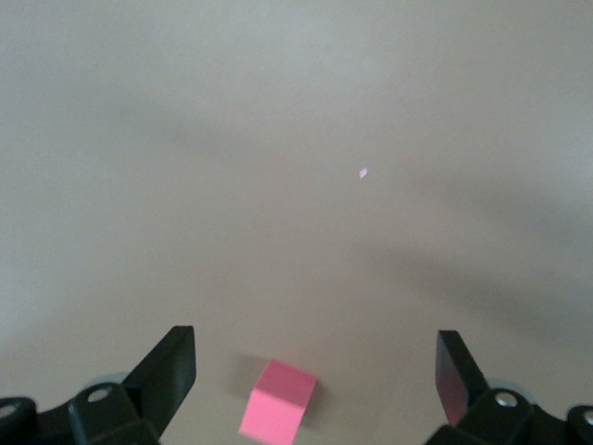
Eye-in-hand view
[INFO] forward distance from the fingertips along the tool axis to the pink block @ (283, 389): 0.28m
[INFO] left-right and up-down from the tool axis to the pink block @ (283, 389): Left: 0.06m; down: 0.18m
